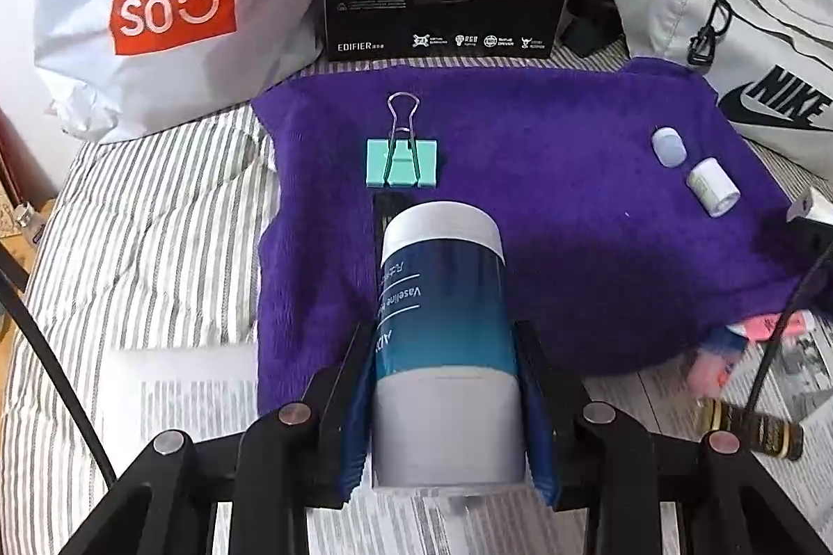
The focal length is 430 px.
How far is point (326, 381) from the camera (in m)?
0.091
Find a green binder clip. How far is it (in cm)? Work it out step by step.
Pixel: (391, 165)
Edges: (367, 139), (431, 139)
Size in the image = 431 - 367 = 64 px
Actual size ≈ 3.8 cm
Depth = focal length * actual size / size in the image = 430 * 3.8 / 64 = 25.5 cm
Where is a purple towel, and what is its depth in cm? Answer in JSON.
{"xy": [619, 266], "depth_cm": 23.1}
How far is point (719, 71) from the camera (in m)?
0.302
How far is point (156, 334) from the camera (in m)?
0.183
